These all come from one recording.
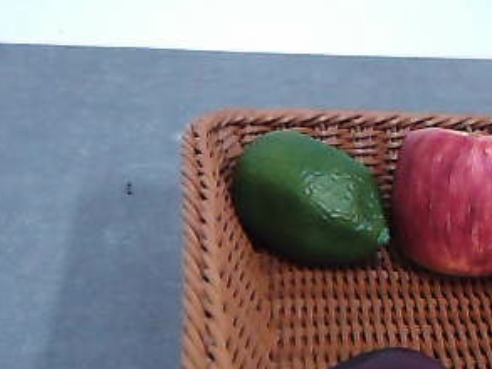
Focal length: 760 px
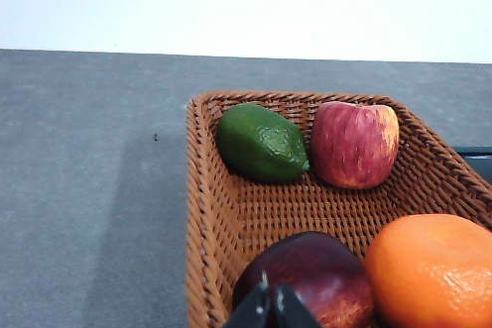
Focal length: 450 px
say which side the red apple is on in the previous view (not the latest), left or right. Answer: right
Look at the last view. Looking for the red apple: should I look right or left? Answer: right
